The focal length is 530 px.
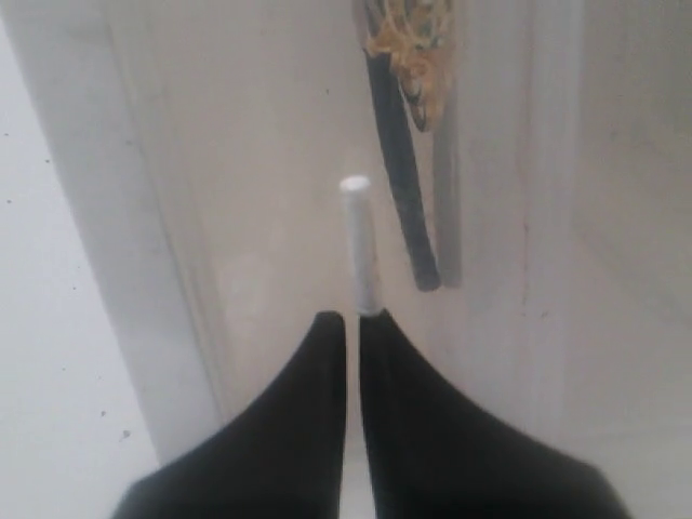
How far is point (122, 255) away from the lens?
9.9 centimetres

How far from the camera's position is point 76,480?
1.148 feet

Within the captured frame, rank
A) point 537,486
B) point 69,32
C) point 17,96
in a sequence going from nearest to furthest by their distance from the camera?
point 537,486 < point 69,32 < point 17,96

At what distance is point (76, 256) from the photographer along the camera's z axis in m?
0.298

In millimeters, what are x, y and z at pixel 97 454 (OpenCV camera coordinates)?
(-158, 141, 346)

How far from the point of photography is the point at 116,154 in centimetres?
9.2

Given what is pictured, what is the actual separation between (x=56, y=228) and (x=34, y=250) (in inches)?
0.73

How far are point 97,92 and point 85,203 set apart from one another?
2.0 centimetres

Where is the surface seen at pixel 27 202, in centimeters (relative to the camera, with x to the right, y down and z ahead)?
(-16.7, -1.7, 28.4)

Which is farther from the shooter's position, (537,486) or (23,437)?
(23,437)

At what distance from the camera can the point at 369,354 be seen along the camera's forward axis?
0.098 meters

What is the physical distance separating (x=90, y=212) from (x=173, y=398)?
0.044m

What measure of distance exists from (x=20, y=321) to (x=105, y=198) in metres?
0.266

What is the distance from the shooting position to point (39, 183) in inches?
11.06

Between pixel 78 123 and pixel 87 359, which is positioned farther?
pixel 87 359

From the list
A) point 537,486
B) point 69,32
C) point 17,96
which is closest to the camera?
point 537,486

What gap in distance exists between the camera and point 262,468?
61 mm

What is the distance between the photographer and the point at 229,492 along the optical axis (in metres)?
0.054

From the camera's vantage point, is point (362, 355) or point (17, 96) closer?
point (362, 355)

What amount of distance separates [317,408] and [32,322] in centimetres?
29.3

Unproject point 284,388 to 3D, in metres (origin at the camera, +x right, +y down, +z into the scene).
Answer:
(-0.009, 0.024, 0.085)

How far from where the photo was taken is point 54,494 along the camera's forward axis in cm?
35.3

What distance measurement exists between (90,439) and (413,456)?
341 mm
